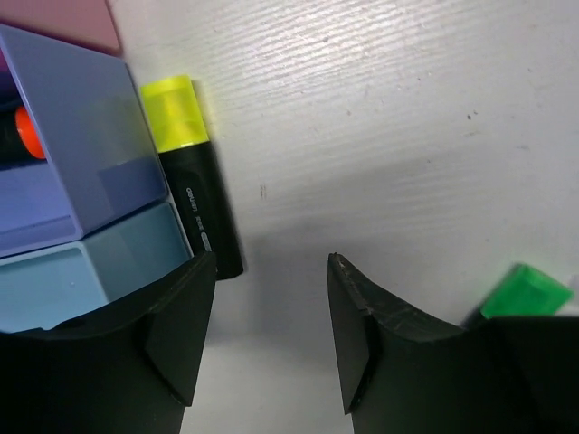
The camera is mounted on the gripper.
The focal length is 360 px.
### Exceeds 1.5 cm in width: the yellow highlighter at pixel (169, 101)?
yes

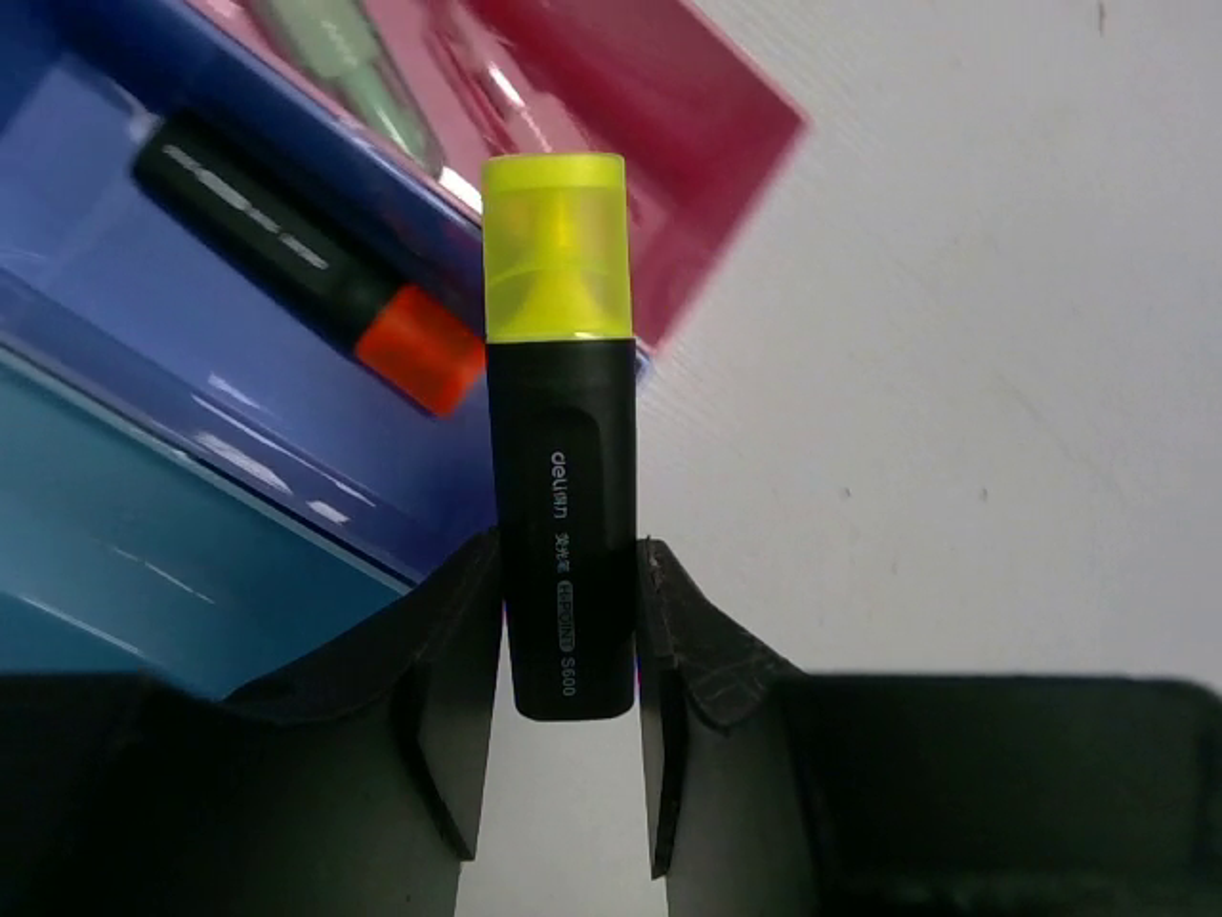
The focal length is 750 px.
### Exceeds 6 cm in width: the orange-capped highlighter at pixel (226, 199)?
no

